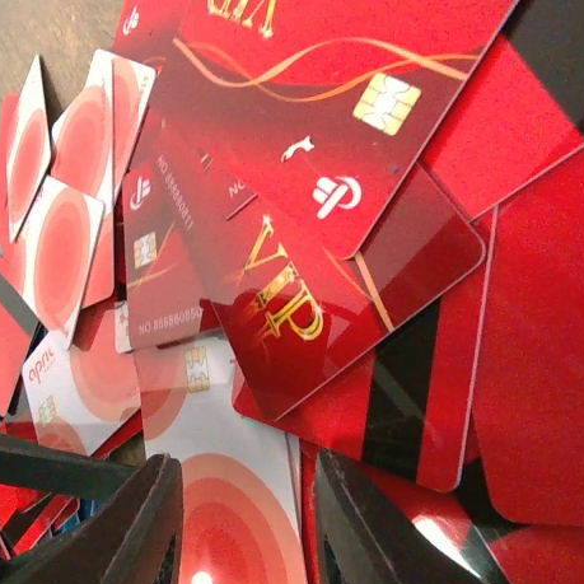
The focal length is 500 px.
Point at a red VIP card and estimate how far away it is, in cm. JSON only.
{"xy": [564, 372], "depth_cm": 6.7}
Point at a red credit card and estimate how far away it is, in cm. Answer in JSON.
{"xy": [300, 312], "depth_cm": 9.9}
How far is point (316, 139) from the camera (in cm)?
9.8
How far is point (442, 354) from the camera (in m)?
0.080
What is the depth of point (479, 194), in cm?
7.6
